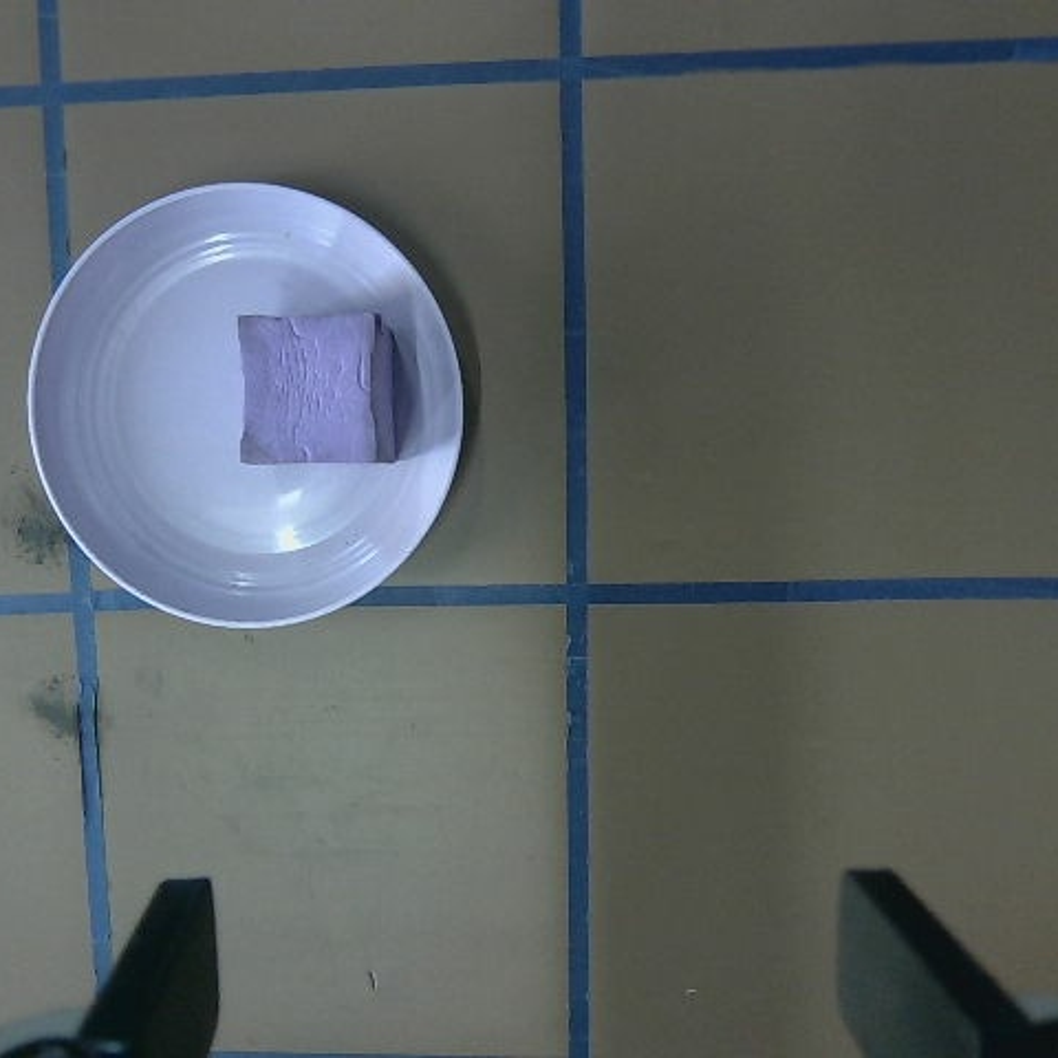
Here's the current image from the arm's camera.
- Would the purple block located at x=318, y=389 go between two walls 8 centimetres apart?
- Yes.
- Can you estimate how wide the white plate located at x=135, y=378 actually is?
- 19.7 centimetres.
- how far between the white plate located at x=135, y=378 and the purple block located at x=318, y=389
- 11.3 centimetres.
